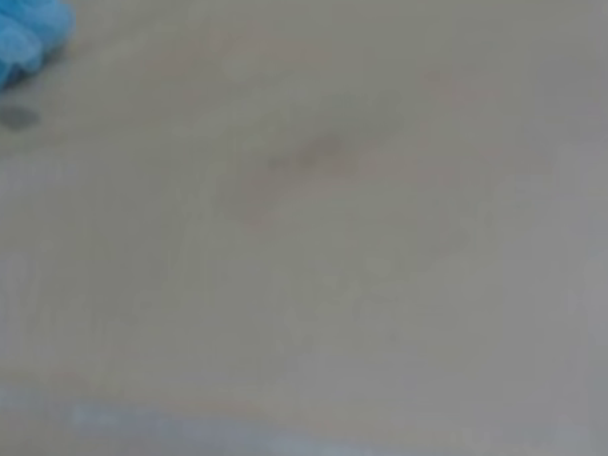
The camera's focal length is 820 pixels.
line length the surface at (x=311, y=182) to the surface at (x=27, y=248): 16.1 centimeters
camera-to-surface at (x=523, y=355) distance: 40.8 centimeters
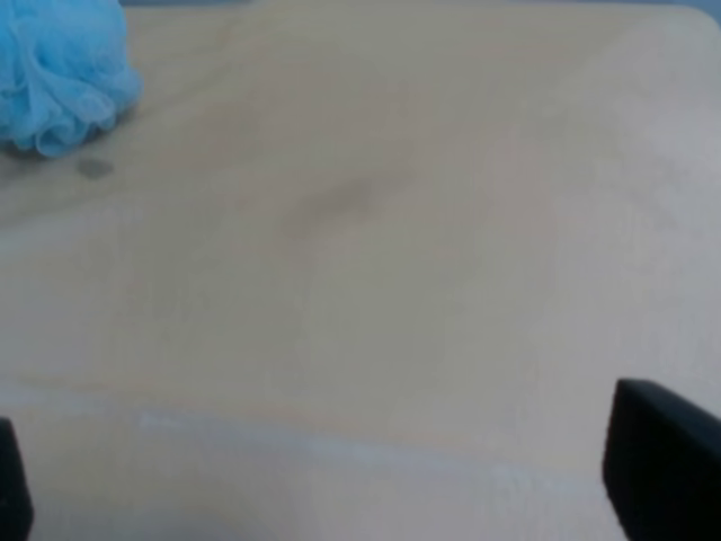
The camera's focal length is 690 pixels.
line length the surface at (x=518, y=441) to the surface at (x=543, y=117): 27.4 centimeters
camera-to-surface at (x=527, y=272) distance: 45.6 centimeters
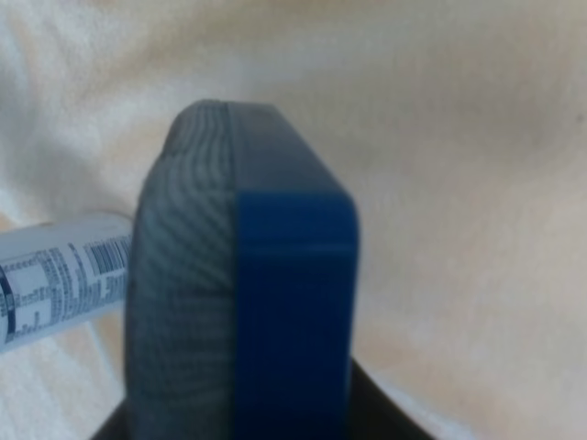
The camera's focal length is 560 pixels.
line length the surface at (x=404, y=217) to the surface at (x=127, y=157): 14.5 centimeters
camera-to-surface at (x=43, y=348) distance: 33.8 centimeters
